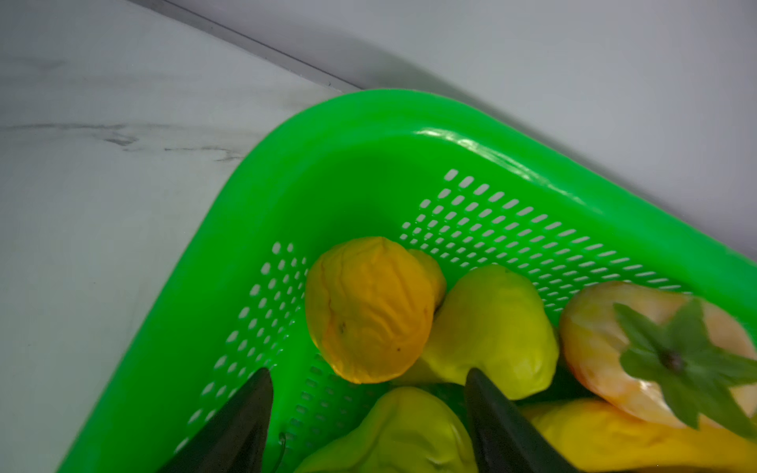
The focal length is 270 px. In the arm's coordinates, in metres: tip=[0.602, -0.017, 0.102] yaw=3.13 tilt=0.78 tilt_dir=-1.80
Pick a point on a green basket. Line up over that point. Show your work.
Green basket: at (398, 164)
Going straight down, the gripper lands at: (359, 375)
Offset right in the image ≈ 0.011 m
Offset up in the image ≈ 0.080 m
Image right, in the arm's axes = (cos(yaw), sin(yaw)) = (cos(3.13), sin(3.13)) = (-1.000, 0.012)
Image up, in the arm's axes = (-sin(yaw), cos(yaw)) = (-0.012, -1.000)
Move = offset right · image right + offset up · image up = 0.011 · (-1.000, 0.012) + 0.080 · (-0.012, -1.000) = (-0.012, -0.080) m
Target = tip + move = (0.602, -0.017) + (-0.012, -0.080) = (0.590, -0.097) m
Length of the move = √((-0.012)² + (-0.080)²) = 0.081 m
Lined up already (within 0.02 m)? 0.081 ≥ 0.02, so no
